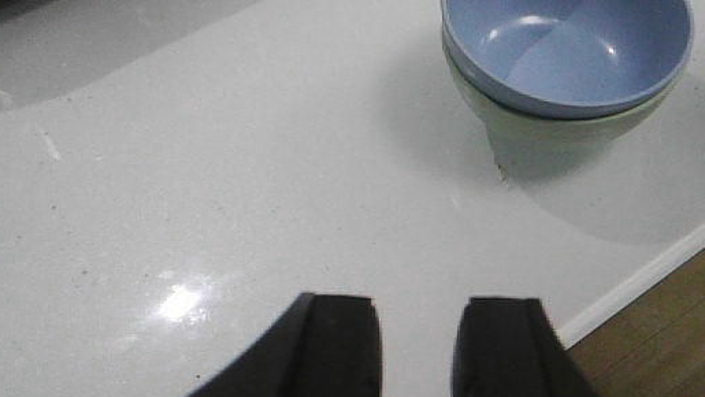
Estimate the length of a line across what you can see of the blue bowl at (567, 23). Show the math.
Actual size ≈ 13.0 cm
Edges: (444, 20), (690, 20)
Size in the image = 690 - 444 = 246 px
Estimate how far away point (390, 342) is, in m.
0.334
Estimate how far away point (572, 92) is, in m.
0.391
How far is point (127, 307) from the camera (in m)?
0.353
